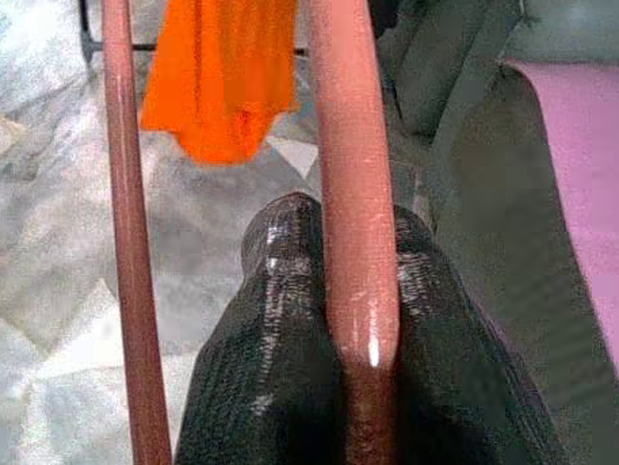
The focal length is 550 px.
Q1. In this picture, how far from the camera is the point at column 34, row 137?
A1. ~101.2 centimeters

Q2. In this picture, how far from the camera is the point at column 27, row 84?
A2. ~109.4 centimeters

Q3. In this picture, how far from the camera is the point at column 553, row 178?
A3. ~62.0 centimeters

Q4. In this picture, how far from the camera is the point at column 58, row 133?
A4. ~103.1 centimeters

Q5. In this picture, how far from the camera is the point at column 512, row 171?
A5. ~69.0 centimeters

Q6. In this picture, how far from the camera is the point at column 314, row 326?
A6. ~6.3 centimeters

